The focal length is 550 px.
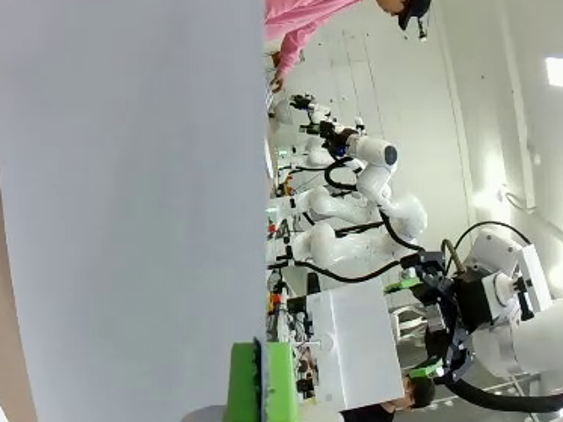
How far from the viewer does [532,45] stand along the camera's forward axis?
10.521 feet

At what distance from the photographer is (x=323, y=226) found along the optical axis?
92.82 inches

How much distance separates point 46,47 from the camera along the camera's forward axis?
0.562 ft

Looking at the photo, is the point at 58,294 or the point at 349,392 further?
the point at 349,392

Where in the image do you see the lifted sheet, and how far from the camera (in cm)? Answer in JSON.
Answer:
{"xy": [130, 181], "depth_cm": 17.0}

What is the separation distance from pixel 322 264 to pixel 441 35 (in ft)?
11.480

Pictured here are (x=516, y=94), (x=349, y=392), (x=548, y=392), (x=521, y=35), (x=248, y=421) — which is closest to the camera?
(x=248, y=421)

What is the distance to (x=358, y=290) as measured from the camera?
2465 mm

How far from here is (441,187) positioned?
5207 mm

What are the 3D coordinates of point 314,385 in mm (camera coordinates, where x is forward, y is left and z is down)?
(2371, -158, 782)

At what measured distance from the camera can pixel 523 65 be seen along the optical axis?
11.287 ft

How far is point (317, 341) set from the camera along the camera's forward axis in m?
2.436

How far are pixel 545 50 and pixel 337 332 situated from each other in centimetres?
217.0

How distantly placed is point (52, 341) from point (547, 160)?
3753mm

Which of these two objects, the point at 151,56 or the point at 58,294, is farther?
the point at 58,294

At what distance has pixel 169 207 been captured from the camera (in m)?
0.167

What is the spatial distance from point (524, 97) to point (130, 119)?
12.741 feet

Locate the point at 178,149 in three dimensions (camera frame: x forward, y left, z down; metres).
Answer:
(0.162, 0.031, -0.018)
